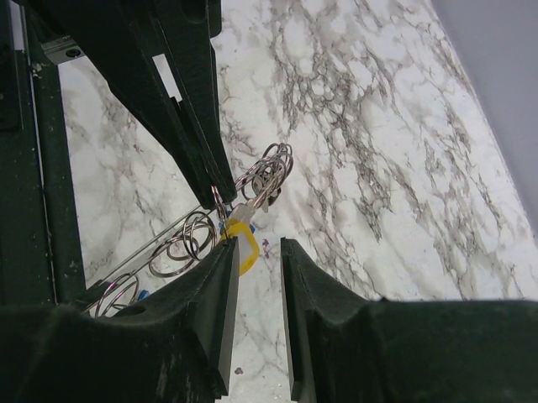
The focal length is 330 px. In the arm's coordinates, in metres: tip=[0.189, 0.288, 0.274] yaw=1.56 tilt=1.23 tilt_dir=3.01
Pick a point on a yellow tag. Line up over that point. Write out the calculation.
Yellow tag: pixel (236, 228)
Where the gripper would land: (244, 257)
Gap right in the image ≈ -0.008 m
Gap up in the image ≈ 0.011 m
Image right, in the arm's axes = (cos(yaw), sin(yaw)) = (cos(1.56), sin(1.56)) = (0.011, 1.000)
Image up, in the arm's axes = (-sin(yaw), cos(yaw)) = (-1.000, 0.011)
Move = gap right × image right + gap up × image up = -0.008 × (0.011, 1.000) + 0.011 × (-1.000, 0.011) = (-0.011, -0.008) m
New position = tip + move = (0.189, 0.288) + (-0.011, -0.008) = (0.178, 0.280) m
Length of the move = √((-0.011)² + (-0.008)²) = 0.014 m
Lined up to begin with (within 0.02 m)? 0.014 < 0.02, so yes
